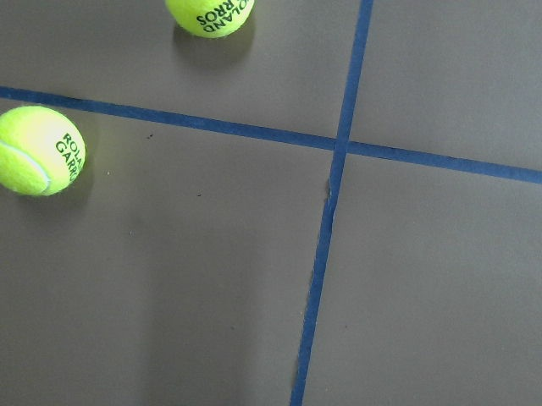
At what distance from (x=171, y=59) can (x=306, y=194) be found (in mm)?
160

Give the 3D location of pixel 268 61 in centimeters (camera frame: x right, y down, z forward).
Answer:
(-0.3, -11.6, 32.3)

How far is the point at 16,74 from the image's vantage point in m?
0.338

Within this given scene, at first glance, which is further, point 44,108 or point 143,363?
point 143,363

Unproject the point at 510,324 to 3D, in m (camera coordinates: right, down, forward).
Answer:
(0.192, 0.099, 0.315)

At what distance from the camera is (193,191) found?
33.0 centimetres

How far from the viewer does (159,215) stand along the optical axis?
332mm

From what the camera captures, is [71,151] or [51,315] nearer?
[71,151]

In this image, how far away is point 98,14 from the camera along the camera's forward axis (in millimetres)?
332

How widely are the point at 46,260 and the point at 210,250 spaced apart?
0.475ft

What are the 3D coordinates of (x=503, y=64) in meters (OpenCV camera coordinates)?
(0.185, -0.109, 0.311)

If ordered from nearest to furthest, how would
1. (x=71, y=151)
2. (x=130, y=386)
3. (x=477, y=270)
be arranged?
(x=71, y=151) → (x=477, y=270) → (x=130, y=386)

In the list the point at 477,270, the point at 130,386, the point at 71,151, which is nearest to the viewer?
the point at 71,151

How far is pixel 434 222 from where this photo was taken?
0.317 meters

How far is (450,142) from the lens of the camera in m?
0.315

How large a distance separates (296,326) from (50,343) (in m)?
0.215

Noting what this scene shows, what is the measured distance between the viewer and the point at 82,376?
1.111ft

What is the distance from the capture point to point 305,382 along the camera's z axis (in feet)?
1.071

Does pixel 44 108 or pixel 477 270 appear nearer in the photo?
pixel 44 108

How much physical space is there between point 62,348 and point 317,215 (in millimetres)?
249

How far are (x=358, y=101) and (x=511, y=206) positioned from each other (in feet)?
0.488

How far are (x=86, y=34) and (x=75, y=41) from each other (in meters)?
0.011

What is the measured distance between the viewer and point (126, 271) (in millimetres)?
335
